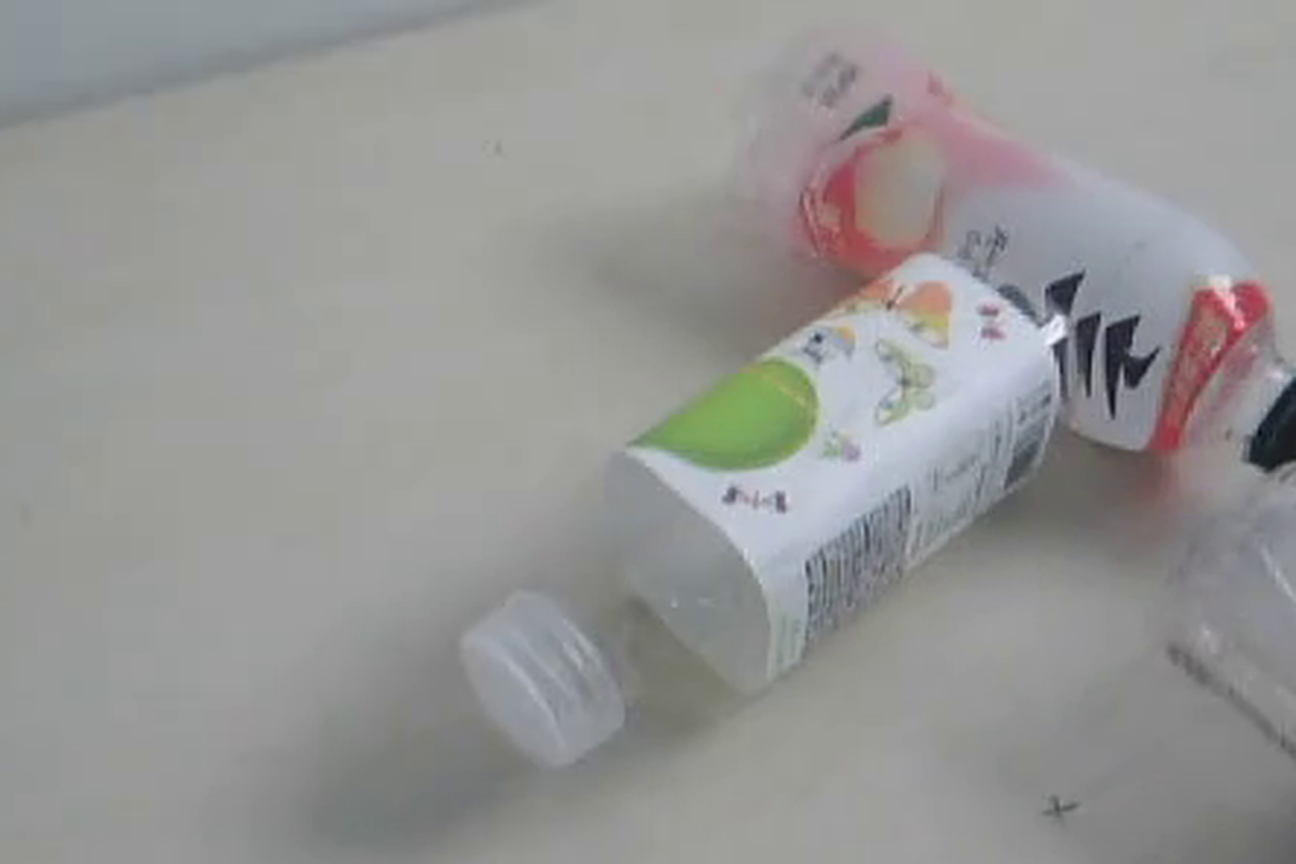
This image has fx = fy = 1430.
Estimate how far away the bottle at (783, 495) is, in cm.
37.1
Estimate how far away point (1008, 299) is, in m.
0.40
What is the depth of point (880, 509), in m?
0.35
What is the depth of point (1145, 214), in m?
0.40
